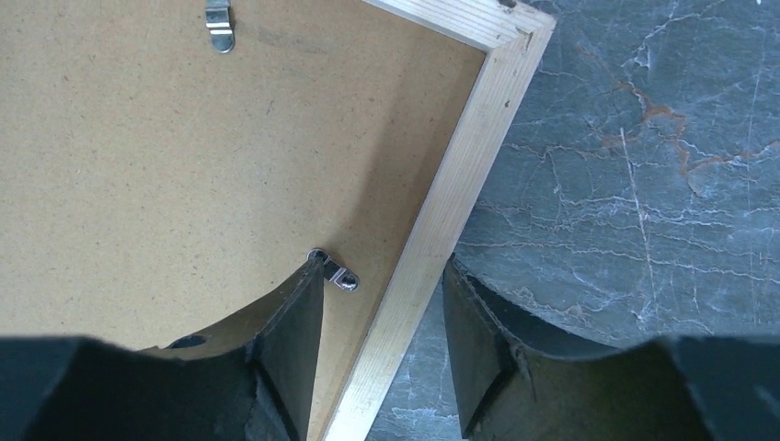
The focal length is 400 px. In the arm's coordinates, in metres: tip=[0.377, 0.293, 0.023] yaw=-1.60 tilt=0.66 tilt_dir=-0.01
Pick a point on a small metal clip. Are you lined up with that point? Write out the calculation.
Small metal clip: pixel (339, 275)
Going straight down, the gripper lands at: (384, 262)
Offset right in the picture ~ -0.017 m
Offset up in the picture ~ -0.004 m
Picture right, in the arm's axes = (cos(yaw), sin(yaw)) = (cos(-1.60), sin(-1.60)) = (-0.029, -1.000)
Picture up, in the arm's axes = (-sin(yaw), cos(yaw)) = (1.000, -0.029)
Move = offset right * picture right + offset up * picture up = -0.017 * (-0.029, -1.000) + (-0.004) * (1.000, -0.029) = (-0.004, 0.017) m
New position = tip + move = (0.377, 0.293) + (-0.004, 0.017) = (0.373, 0.310) m
Distance to move = sqrt((-0.004)**2 + 0.017**2) = 0.017 m
Lined up (within 0.02 m)? 0.017 < 0.02, so yes
